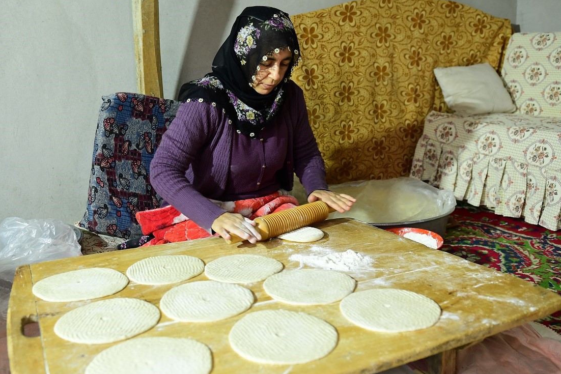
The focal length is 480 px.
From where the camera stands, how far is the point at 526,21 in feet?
12.0

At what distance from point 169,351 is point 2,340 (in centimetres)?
97

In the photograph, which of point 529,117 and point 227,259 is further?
point 529,117

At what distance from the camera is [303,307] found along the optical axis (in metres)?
1.09

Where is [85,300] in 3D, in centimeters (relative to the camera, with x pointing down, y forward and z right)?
(26, 108, -45)

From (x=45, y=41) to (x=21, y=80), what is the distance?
21 cm

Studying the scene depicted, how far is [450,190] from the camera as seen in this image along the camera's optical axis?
3.15m

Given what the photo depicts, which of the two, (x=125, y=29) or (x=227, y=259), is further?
(x=125, y=29)

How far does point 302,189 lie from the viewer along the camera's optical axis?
2.61 meters

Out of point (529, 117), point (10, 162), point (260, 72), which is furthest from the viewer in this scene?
point (529, 117)

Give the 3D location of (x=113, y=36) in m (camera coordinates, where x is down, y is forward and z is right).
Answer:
(-0.73, 2.28, -0.80)

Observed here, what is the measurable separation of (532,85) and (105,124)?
277 cm

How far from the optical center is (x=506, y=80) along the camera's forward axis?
3461 millimetres

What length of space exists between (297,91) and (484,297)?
1.11 m

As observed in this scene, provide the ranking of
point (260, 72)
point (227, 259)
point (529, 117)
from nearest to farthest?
point (227, 259) < point (260, 72) < point (529, 117)

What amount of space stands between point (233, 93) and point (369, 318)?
100cm

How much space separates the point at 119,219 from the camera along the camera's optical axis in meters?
2.01

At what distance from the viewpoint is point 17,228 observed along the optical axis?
190cm

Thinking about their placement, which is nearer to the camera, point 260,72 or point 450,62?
point 260,72

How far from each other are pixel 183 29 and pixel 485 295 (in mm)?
1949

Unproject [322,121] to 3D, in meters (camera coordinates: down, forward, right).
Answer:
(-0.39, 2.91, 0.25)

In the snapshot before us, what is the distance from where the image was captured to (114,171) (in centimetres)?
198

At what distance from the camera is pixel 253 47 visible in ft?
5.39
